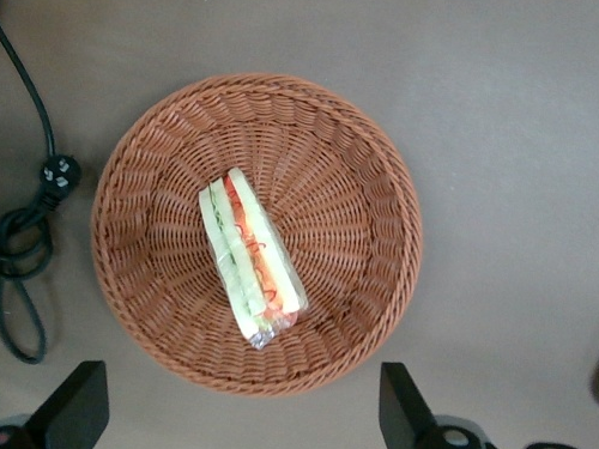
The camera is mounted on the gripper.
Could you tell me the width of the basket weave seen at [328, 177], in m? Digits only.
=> 0.289
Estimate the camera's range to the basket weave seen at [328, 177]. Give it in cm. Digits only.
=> 43.4
